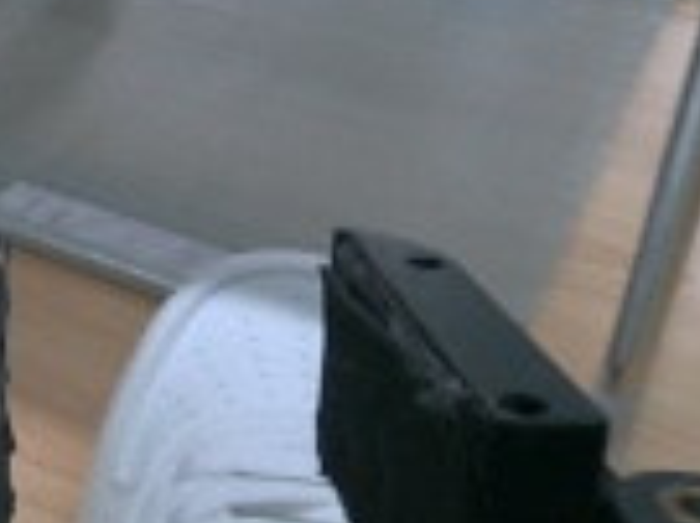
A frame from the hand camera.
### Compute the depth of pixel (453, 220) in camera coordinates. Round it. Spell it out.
thirty-eight centimetres

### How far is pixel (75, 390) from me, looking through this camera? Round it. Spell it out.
thirty-one centimetres

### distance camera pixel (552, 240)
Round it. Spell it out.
thirty-seven centimetres

